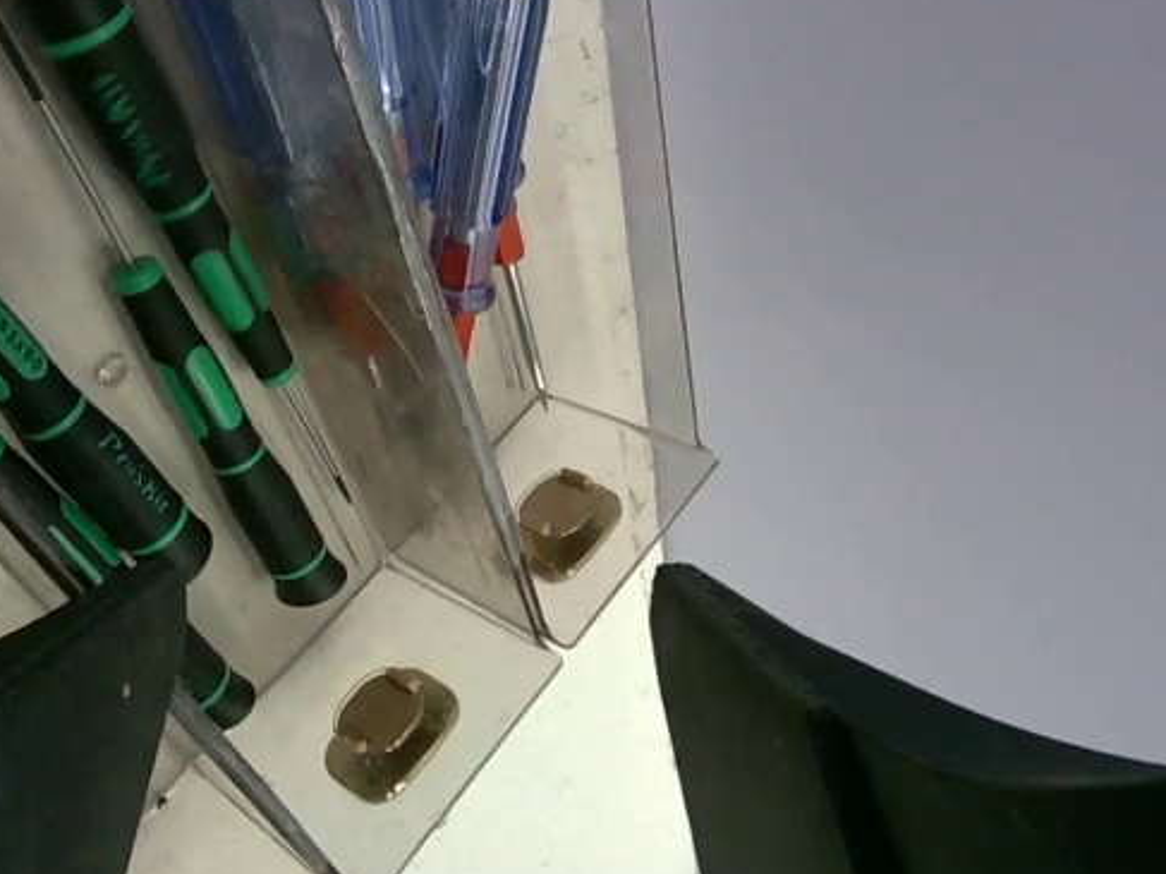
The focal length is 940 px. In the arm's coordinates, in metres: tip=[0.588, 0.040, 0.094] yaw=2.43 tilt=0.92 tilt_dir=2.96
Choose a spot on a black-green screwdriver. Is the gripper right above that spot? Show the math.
Black-green screwdriver: pixel (84, 451)
Where the gripper would land: (147, 446)
Gap right in the image ≈ -0.015 m
Gap up in the image ≈ 0.005 m
Image right, in the arm's axes = (cos(yaw), sin(yaw)) = (cos(2.43), sin(2.43)) = (-0.757, 0.653)
Image up, in the arm's axes = (-sin(yaw), cos(yaw)) = (-0.653, -0.757)
Move = gap right × image right + gap up × image up = -0.015 × (-0.757, 0.653) + 0.005 × (-0.653, -0.757) = (0.008, -0.014) m
New position = tip + move = (0.588, 0.040) + (0.008, -0.014) = (0.596, 0.026) m
Length of the move = √(0.008² + (-0.014)²) = 0.016 m
Lined up (within 0.02 m)? 0.016 < 0.02, so yes
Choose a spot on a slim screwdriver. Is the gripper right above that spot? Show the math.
Slim screwdriver: pixel (307, 573)
Where the gripper would land: (147, 446)
Gap right in the image ≈ 0.037 m
Gap up in the image ≈ -0.050 m
Image right, in the arm's axes = (cos(yaw), sin(yaw)) = (cos(2.43), sin(2.43)) = (-0.757, 0.653)
Image up, in the arm's axes = (-sin(yaw), cos(yaw)) = (-0.653, -0.757)
Move = gap right × image right + gap up × image up = 0.037 × (-0.757, 0.653) + (-0.050) × (-0.653, -0.757) = (0.005, 0.062) m
New position = tip + move = (0.588, 0.040) + (0.005, 0.062) = (0.593, 0.102) m
Length of the move = √(0.005² + 0.062²) = 0.062 m
Lined up (within 0.02 m)? 0.062 ≥ 0.02, so no
